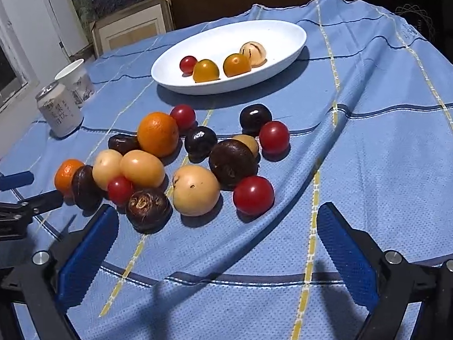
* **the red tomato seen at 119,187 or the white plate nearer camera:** red tomato
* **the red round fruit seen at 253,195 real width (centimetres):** 3.0
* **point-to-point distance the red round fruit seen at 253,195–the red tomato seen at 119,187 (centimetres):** 12.2
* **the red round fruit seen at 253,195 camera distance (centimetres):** 17.1
